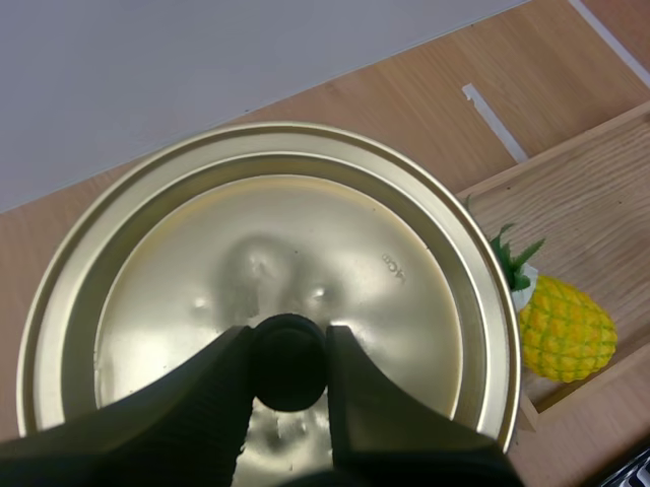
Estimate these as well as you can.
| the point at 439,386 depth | 15.1 cm. |
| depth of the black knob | 11.5 cm. |
